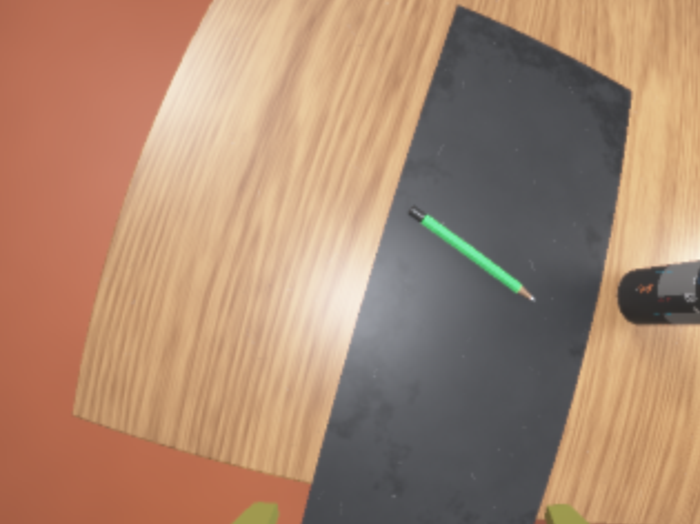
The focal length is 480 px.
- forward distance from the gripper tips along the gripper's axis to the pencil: 29 centimetres.
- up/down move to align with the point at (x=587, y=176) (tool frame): Up by 8 centimetres.
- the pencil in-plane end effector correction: Right by 4 centimetres and up by 2 centimetres.
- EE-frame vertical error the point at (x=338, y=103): Up by 14 centimetres.
